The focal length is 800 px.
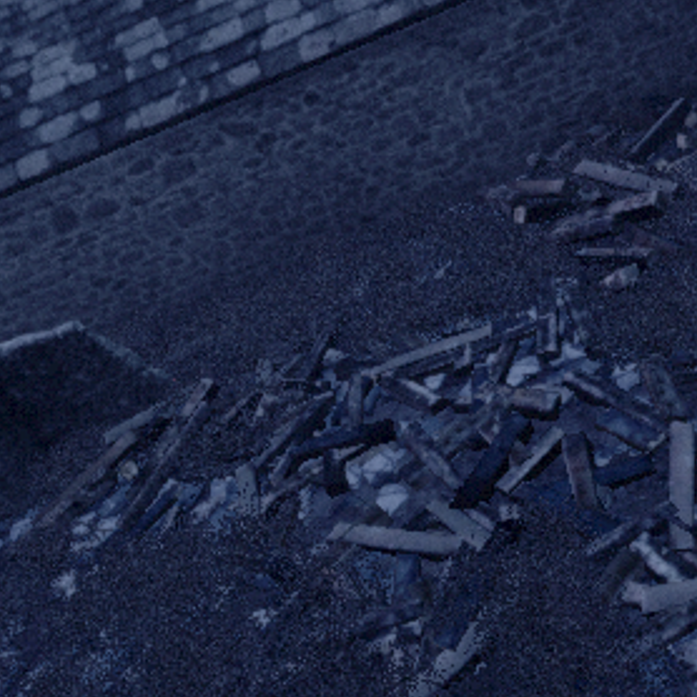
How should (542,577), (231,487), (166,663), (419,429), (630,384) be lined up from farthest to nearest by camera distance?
(231,487)
(419,429)
(630,384)
(166,663)
(542,577)

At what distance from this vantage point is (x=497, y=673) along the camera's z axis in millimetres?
5683

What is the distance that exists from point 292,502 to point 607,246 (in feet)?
15.9

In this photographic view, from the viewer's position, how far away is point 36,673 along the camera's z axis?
800 centimetres

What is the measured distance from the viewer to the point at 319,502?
26.5 feet

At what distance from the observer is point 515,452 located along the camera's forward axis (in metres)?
7.21

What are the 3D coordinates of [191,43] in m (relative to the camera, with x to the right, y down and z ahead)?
(-1.96, -4.00, 11.01)

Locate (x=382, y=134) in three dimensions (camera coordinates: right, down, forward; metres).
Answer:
(0.54, -2.97, 11.23)

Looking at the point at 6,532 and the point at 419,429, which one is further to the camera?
the point at 6,532

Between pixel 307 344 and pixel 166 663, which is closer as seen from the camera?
pixel 166 663

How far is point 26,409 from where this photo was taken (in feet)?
34.6

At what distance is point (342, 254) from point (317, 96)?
2148mm

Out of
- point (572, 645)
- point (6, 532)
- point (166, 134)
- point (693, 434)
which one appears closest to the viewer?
point (572, 645)

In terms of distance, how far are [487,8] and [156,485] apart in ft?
23.5

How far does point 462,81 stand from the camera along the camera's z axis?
35.5ft

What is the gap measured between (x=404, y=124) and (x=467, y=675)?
7.71 metres

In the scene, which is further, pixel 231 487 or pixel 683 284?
pixel 231 487

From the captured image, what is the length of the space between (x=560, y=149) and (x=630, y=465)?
19.9 ft

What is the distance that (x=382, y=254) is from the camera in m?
10.6

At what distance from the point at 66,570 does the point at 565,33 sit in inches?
350

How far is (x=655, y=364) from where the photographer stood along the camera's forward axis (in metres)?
7.20

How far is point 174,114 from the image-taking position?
10.9 metres

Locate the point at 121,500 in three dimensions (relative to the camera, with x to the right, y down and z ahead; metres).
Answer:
(-2.49, 1.74, 9.61)
